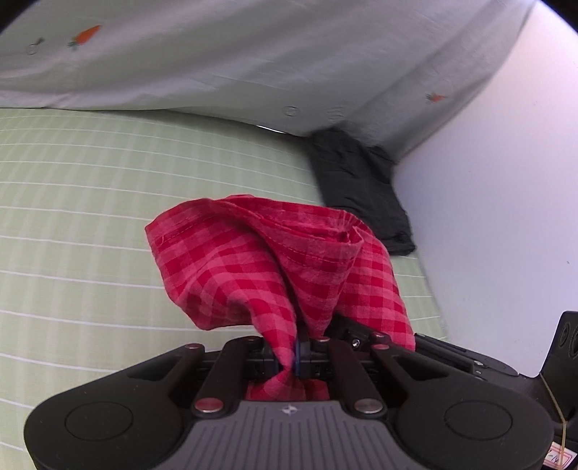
Q: At what distance from the camera does the point at <451, 179> appear? Roughly is fine. Don't use digits.
A: Four hundred sixty-eight millimetres
Q: Which of the green striped bedsheet at <90, 217> and the point at <296, 65> is at the front, depth-wise?
A: The green striped bedsheet at <90, 217>
Q: What's the depth to the point at <202, 121>? Roughly is fine. Don't use digits.
A: Four hundred fifty-eight millimetres
Q: Estimate the distance that separates the point at <202, 121> and the green striped bedsheet at <90, 217>. Roughly is fine. Don't use digits.
A: Three hundred six millimetres
Q: How long would a straight line from the point at <120, 249> to the point at <150, 219> be? Roughly is fine. Don't use digits.
A: Fifty-seven millimetres
Q: Could you estimate how much farther the point at <386, 154> is from the camera than the point at <120, 249>? Roughly is fine. Don't use digits.
A: Three hundred seventeen millimetres
Q: Tell me the distance from the camera to the point at <150, 219>. Roughly is fine. Don't use digits.
A: Two hundred ninety-nine millimetres
Q: What's the distance to the point at <465, 286> from the camera position? Roughly is fine. Don't use digits.
A: Four hundred thirty-four millimetres
